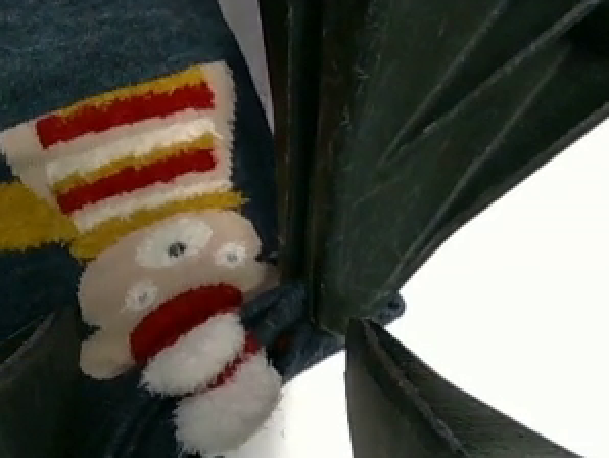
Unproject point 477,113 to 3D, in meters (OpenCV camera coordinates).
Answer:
(0.030, -0.020, 0.145)

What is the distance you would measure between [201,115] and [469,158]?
0.179 feet

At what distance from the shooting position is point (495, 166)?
15.4 cm

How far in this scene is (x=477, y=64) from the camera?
0.139m

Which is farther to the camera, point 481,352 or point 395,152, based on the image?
point 481,352

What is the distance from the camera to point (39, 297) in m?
0.143

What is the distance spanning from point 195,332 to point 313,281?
26 mm

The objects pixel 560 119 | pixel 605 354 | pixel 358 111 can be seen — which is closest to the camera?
pixel 358 111

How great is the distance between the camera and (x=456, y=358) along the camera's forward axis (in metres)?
0.237

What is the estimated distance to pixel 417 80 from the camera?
0.136m

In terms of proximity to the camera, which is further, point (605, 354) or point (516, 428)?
point (605, 354)

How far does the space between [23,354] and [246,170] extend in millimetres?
71

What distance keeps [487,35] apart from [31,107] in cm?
8.2

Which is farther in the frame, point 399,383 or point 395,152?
point 395,152

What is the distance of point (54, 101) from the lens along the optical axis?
0.480ft

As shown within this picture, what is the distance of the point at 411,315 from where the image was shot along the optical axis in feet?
0.739

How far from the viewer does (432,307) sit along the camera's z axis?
231mm

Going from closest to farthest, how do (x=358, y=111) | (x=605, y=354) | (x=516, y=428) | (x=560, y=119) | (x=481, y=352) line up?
(x=516, y=428)
(x=358, y=111)
(x=560, y=119)
(x=481, y=352)
(x=605, y=354)

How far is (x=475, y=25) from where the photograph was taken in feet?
0.449

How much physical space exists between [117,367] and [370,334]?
0.158 feet

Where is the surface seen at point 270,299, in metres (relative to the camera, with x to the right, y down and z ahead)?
(-0.007, 0.014, 0.158)

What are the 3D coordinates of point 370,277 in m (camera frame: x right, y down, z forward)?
(0.012, 0.009, 0.153)
